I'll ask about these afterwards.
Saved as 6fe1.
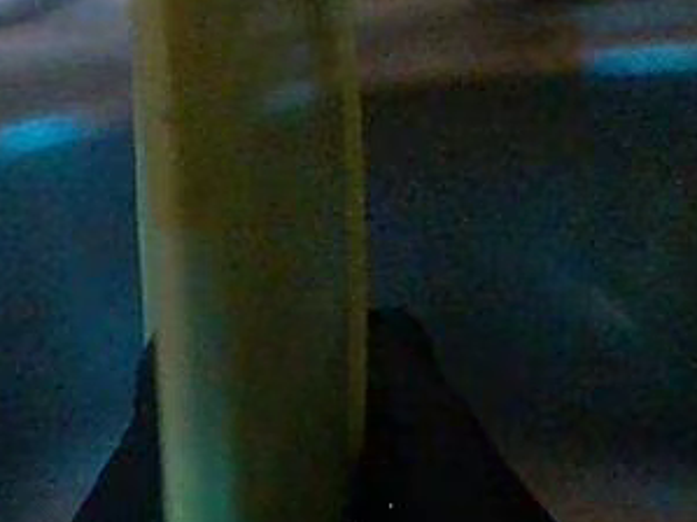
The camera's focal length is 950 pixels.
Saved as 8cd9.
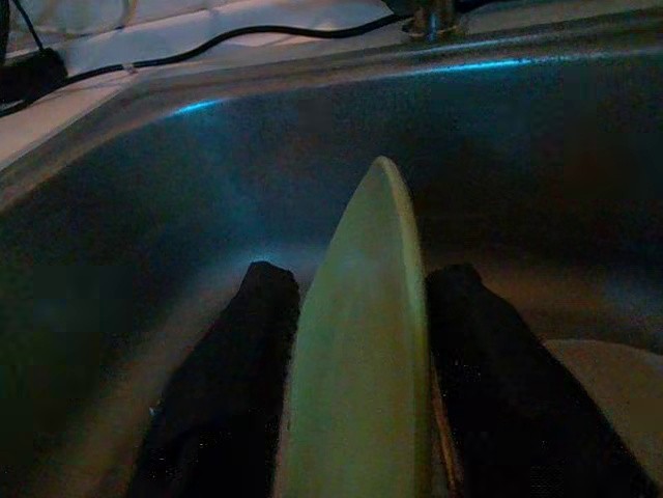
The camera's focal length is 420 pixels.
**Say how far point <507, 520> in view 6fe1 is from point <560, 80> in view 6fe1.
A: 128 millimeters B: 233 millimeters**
B

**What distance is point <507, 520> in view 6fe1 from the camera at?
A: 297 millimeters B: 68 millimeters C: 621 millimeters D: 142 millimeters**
B

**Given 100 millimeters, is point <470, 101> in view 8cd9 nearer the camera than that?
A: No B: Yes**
A

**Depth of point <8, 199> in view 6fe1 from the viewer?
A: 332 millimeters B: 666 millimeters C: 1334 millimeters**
A

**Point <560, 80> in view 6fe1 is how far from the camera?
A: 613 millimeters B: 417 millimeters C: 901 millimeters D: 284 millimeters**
D

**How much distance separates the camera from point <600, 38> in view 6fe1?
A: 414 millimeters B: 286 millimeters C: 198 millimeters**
B

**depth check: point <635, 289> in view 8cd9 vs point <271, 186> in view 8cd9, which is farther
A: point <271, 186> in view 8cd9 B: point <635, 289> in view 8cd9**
A

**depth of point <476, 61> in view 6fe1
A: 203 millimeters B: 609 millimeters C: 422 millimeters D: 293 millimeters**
D

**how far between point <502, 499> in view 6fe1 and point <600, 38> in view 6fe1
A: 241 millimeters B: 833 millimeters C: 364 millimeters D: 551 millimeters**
A

